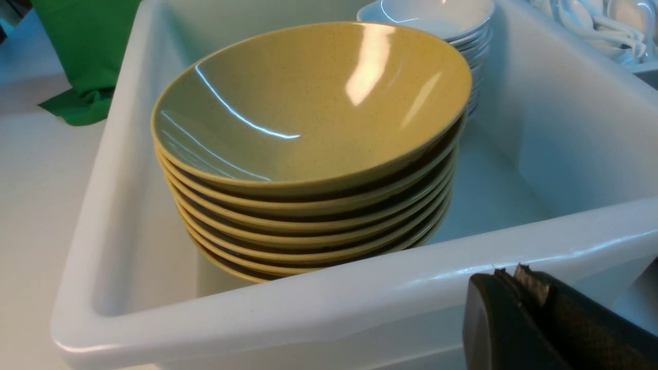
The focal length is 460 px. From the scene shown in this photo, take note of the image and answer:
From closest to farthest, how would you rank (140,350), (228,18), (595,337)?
(595,337) < (140,350) < (228,18)

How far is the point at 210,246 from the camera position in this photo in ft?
1.00

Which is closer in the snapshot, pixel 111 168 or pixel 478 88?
pixel 111 168

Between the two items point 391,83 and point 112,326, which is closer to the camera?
point 112,326

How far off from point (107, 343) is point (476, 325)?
0.17 meters

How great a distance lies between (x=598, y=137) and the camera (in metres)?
0.36

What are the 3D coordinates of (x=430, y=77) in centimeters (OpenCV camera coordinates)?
(7.6, -8.7, 35.8)

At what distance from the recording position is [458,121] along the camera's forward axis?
30.2cm

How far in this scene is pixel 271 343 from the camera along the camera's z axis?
0.21 m

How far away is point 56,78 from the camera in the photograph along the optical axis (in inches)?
31.80

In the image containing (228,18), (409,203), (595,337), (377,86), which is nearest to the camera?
(595,337)

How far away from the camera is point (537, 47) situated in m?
0.42

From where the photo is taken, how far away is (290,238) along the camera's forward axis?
0.27 metres

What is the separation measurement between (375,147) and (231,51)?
14.8 centimetres

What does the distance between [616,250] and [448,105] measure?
0.15m

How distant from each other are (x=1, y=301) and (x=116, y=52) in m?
0.39

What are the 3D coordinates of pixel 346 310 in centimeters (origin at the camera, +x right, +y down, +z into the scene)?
(0.7, 5.4, 20.8)

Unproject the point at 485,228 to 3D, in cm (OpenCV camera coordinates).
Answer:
(14.3, 3.6, 43.2)

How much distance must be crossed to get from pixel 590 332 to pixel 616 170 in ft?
1.01

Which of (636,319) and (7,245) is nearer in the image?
(636,319)

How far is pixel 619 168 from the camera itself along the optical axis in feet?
1.13

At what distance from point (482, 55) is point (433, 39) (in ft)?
0.46

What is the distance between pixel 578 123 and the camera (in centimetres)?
38.1
